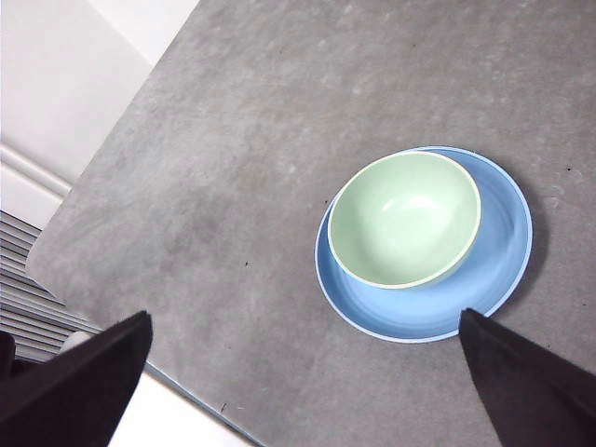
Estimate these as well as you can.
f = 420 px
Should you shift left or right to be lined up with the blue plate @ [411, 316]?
right
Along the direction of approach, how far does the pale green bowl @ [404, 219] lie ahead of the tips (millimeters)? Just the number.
293
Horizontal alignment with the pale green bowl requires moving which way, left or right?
right
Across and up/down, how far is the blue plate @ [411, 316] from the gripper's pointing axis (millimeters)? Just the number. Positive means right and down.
(94, 143)
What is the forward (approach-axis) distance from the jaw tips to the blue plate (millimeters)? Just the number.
216
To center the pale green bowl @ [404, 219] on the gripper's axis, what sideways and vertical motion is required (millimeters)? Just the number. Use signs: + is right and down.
(100, 79)
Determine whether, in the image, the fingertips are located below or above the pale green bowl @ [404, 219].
below
